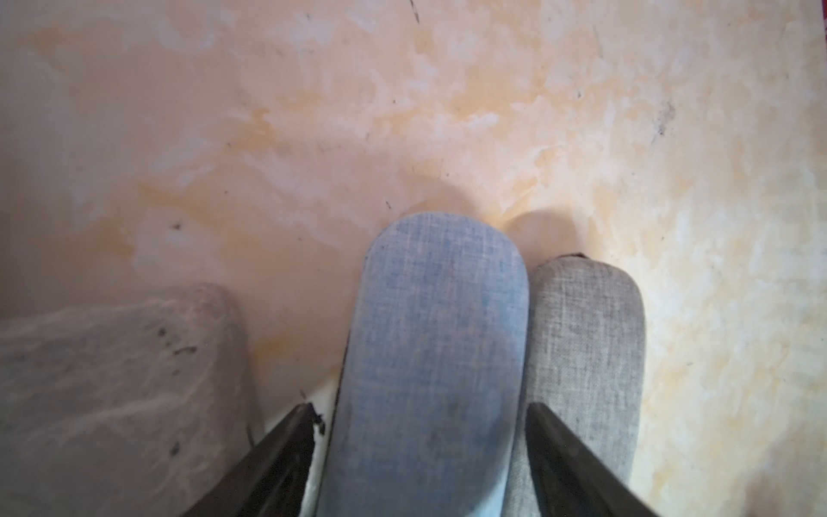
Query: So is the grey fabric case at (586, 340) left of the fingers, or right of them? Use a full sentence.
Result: To center on the grey fabric case at (586, 340), the arm must translate right.
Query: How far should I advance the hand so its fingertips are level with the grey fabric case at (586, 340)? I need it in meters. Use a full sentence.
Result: Looking down the gripper's axis, the fingertips are behind the grey fabric case at (586, 340) by 0.021 m.
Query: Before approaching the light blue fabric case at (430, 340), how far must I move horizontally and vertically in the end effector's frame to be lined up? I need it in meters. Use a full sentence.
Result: To line the gripper up with the light blue fabric case at (430, 340) in its own frame, it should move 0.004 m to the right and 0.027 m up.
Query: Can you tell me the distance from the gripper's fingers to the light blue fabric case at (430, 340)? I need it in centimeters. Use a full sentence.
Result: Measured from the fingertips, the light blue fabric case at (430, 340) is 2.8 cm away.
